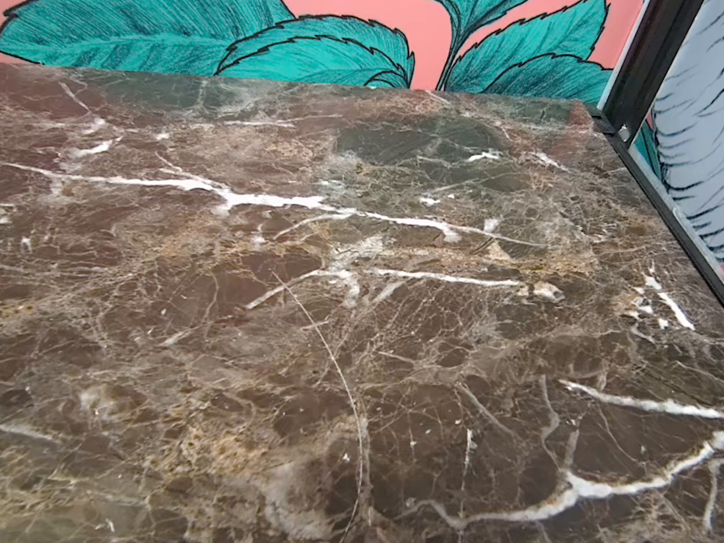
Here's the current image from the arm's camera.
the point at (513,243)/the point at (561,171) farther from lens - The point at (561,171)
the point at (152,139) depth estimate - 31.6 centimetres
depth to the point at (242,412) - 18.6 centimetres
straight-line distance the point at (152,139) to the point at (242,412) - 20.4 centimetres
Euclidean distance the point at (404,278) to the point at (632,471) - 13.7 centimetres
